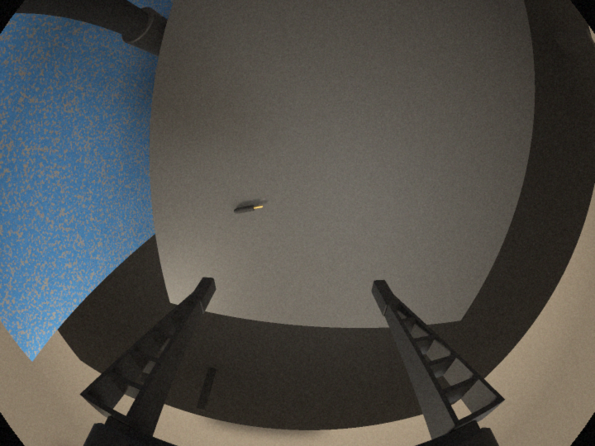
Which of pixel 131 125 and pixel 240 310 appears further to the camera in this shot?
pixel 131 125

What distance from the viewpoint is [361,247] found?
1.407ft

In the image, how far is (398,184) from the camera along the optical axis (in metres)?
0.38

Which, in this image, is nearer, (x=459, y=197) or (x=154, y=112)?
(x=154, y=112)

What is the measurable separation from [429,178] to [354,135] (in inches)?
6.87

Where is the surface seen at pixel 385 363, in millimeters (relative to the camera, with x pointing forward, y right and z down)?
(1791, 898, 1437)

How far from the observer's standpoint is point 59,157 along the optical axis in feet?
0.94

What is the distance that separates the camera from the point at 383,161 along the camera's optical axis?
36.2 cm

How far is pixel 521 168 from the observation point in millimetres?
347

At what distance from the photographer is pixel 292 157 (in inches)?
14.26

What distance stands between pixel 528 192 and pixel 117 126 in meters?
2.57

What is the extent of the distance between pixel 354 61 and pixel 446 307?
66.6cm

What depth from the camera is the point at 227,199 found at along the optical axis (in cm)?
39.1

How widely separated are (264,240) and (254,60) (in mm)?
334

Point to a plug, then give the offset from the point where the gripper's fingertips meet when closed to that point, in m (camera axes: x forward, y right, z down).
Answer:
(246, 209), offset (0.268, -0.089, -0.061)

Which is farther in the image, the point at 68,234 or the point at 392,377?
the point at 392,377

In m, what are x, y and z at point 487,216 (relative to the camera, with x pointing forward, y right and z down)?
(0.401, 0.474, -0.015)

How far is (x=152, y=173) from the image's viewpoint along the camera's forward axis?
368 mm
